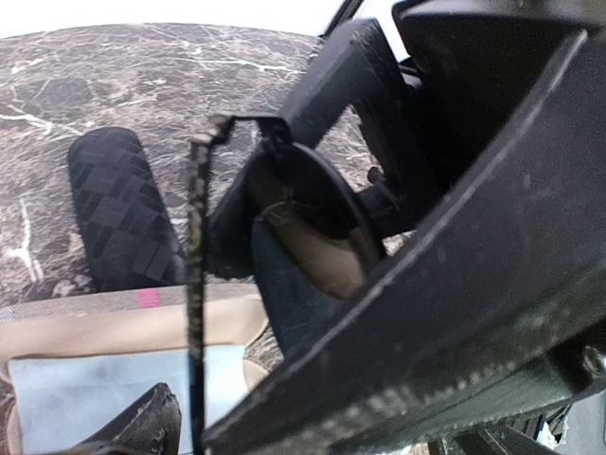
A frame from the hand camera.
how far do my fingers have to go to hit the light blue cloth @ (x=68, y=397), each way Left by 12.1cm, down by 4.5cm and forward by 1.6cm
